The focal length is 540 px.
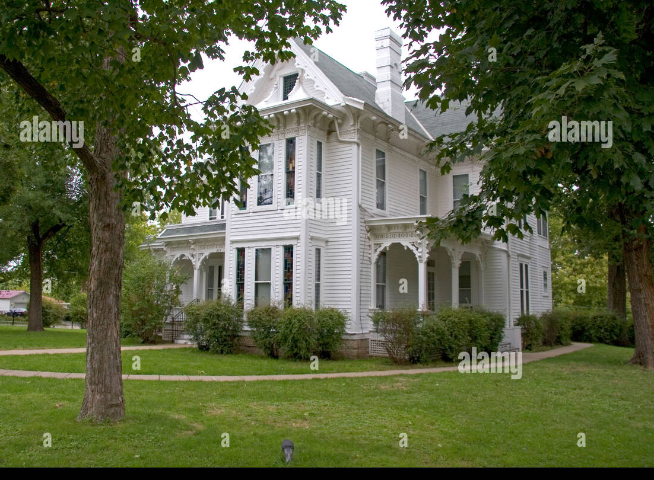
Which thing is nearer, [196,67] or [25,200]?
[196,67]

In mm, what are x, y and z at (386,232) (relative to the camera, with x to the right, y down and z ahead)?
(1876, -256, 17233)

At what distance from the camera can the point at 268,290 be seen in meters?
17.2

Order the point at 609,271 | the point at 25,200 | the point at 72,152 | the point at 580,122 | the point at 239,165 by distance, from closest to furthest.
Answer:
1. the point at 580,122
2. the point at 239,165
3. the point at 72,152
4. the point at 25,200
5. the point at 609,271

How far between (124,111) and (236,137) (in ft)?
4.77

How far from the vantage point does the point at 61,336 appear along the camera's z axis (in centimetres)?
2177

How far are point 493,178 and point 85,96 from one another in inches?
226

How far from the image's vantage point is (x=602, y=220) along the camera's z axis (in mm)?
18222

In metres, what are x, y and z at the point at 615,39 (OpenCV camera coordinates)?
(3.24, -2.26, 6.12)

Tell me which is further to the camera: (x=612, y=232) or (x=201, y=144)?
(x=612, y=232)

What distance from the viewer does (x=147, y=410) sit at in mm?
7863

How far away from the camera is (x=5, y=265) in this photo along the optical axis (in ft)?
81.8

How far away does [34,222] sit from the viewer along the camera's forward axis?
2252cm

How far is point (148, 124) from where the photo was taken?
7244 mm

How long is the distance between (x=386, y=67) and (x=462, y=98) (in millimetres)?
13504

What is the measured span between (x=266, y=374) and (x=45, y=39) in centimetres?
879

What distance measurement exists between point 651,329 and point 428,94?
1251 centimetres

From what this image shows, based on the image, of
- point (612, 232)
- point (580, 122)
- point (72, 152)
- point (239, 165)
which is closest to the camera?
point (580, 122)

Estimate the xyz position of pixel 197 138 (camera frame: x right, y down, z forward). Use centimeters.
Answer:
(-179, -141, 745)

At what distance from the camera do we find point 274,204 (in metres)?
17.2

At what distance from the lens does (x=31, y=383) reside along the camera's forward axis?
9.93 metres

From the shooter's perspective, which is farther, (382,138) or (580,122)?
(382,138)

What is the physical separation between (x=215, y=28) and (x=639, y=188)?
16.8 feet
